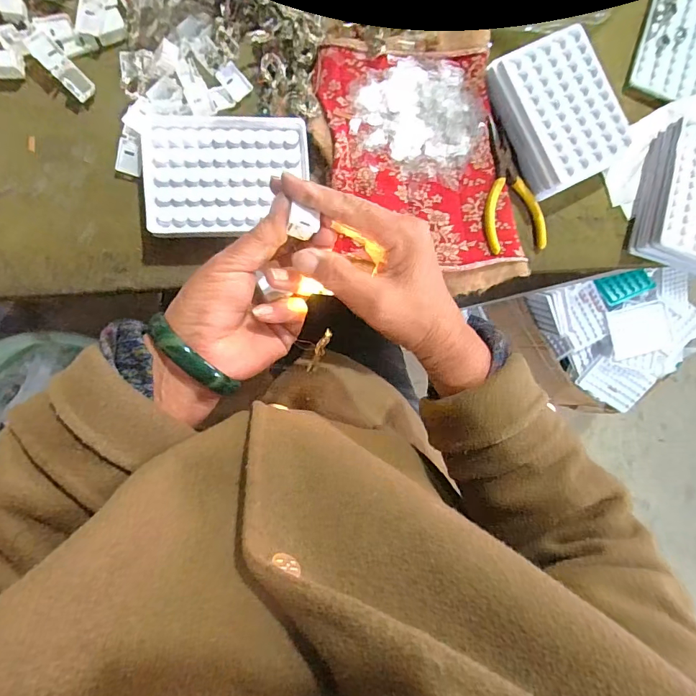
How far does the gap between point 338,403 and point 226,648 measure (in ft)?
0.917

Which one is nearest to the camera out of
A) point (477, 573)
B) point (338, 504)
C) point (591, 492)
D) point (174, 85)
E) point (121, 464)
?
point (477, 573)

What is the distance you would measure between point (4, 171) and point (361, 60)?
0.310 meters

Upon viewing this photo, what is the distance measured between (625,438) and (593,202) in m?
1.039

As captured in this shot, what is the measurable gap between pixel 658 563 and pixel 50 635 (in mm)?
325

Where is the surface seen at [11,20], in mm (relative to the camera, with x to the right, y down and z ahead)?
(-270, -263, 332)

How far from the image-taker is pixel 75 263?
0.345 meters

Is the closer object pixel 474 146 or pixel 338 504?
pixel 338 504

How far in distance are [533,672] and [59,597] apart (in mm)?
174

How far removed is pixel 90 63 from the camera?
34.3 cm

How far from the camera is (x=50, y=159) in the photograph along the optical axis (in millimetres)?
344

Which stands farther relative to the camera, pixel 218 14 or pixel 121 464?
pixel 218 14

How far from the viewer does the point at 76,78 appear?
0.336 metres

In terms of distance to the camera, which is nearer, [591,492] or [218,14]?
[591,492]

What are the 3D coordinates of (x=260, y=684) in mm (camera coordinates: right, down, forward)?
(-28, 109, 133)

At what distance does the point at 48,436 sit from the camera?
22.9 cm

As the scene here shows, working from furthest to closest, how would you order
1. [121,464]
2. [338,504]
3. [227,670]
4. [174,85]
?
[174,85] > [121,464] > [338,504] > [227,670]

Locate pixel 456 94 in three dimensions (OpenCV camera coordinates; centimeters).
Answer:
(9.6, -22.5, 36.8)

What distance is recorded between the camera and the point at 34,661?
0.137 meters

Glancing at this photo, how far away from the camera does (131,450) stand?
0.230m

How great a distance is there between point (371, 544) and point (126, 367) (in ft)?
0.554

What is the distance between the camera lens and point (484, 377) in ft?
0.911

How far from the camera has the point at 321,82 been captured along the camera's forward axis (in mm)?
358
